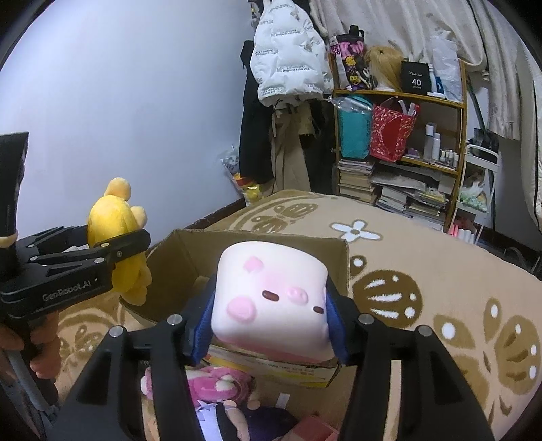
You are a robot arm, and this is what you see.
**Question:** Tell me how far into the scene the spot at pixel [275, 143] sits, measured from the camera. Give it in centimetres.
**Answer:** About 108.9 cm.

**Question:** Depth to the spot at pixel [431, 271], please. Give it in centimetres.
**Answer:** About 28.8 cm.

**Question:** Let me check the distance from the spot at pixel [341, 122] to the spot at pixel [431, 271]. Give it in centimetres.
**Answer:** About 87.0 cm.

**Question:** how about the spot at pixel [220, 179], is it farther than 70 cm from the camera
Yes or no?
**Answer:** Yes.

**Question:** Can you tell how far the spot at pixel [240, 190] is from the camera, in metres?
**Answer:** About 1.300 m.

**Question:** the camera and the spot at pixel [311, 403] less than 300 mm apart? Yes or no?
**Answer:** Yes.

